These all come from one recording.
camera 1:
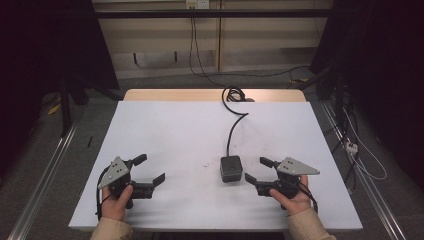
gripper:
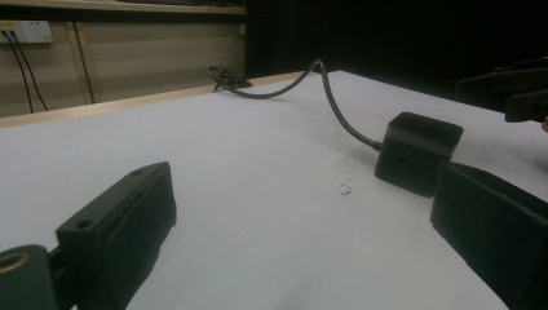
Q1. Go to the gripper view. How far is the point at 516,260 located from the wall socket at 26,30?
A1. roughly 146.1 cm

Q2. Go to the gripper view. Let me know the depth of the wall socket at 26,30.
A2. roughly 103.7 cm

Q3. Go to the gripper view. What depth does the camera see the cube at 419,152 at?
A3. roughly 24.7 cm

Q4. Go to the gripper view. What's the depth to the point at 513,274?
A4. roughly 6.5 cm

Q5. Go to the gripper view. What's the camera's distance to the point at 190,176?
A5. roughly 25.8 cm

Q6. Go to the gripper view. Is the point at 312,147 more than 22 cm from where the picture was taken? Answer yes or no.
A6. yes

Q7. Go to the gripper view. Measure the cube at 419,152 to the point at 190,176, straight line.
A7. roughly 20.7 cm

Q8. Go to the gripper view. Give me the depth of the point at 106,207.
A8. roughly 6.1 cm

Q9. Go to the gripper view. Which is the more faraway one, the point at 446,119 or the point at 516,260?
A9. the point at 446,119

